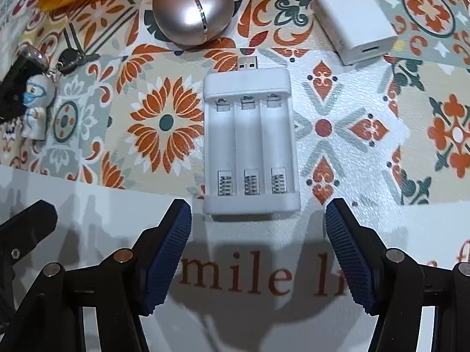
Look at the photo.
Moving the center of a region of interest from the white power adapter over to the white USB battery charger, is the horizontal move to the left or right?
Left.

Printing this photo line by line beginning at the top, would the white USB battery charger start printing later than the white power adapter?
Yes.

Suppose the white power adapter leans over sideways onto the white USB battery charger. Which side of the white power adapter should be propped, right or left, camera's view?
Left.

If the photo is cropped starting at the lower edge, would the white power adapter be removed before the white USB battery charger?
No.

